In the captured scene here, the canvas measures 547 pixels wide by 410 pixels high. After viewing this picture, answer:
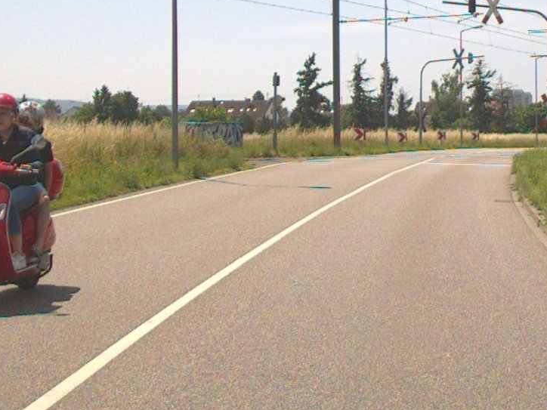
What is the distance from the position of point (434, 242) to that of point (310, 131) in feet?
140

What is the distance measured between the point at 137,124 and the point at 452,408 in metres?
38.8

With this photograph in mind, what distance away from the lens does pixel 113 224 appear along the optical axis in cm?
1749

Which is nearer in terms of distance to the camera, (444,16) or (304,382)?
(304,382)

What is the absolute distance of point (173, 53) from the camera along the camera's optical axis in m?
30.0

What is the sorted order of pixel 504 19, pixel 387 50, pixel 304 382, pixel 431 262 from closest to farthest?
pixel 304 382 < pixel 431 262 < pixel 504 19 < pixel 387 50

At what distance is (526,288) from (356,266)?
2167 mm

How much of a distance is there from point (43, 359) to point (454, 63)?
224 feet

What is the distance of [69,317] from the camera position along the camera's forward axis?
9.61 meters

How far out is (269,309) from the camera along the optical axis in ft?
32.5

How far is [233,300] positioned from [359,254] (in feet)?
12.1

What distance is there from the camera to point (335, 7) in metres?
55.7

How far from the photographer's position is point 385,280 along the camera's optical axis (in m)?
11.7

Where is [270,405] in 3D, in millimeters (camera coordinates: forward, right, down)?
(6658, -8, 1018)

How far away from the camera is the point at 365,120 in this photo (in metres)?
57.9

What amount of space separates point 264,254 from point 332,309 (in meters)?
4.05

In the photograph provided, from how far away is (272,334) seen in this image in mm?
8855

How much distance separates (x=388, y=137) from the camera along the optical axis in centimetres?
7139

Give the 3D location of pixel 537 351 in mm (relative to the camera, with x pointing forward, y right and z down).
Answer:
(8102, 1766, 941)

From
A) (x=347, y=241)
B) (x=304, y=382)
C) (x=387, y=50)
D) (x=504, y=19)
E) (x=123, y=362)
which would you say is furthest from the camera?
(x=387, y=50)

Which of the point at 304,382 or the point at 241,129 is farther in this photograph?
the point at 241,129

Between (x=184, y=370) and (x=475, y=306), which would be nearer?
(x=184, y=370)

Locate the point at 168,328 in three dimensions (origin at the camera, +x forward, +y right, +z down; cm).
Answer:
(910, -75, 85)
